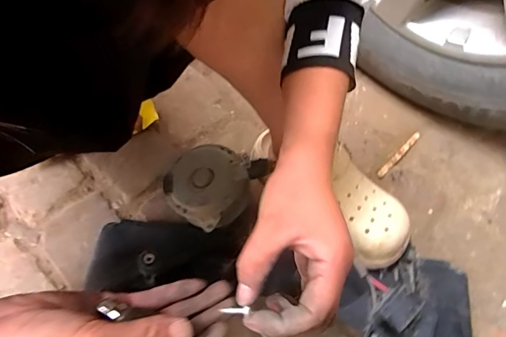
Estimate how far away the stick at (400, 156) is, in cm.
63.6
